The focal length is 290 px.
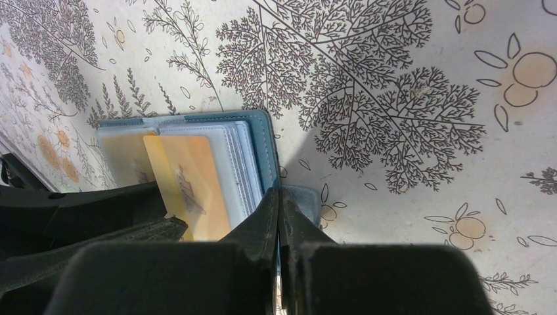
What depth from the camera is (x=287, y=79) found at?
12.7 cm

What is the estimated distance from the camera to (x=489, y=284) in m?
0.116

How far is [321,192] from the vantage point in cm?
14.1

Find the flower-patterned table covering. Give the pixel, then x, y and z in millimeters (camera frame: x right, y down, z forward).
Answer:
(406, 99), at (47, -23, 105)

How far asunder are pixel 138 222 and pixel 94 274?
183 mm

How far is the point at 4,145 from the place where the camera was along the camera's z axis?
1.240 feet

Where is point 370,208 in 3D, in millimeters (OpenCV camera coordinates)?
(41, 22, 131)

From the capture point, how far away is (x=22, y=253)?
0.561ft

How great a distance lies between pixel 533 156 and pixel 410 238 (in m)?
0.056

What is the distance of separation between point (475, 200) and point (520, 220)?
0.016m

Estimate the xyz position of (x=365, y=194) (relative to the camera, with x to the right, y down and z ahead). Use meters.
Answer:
(0.038, 0.015, 0.129)

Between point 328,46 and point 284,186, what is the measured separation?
0.238 feet

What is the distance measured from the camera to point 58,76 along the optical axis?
9.14 inches

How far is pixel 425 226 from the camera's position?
0.120 meters

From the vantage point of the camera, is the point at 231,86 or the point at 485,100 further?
the point at 231,86

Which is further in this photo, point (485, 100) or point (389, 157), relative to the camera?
point (389, 157)

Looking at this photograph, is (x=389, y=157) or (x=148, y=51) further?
(x=148, y=51)

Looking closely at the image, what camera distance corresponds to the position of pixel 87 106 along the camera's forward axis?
22.7 cm
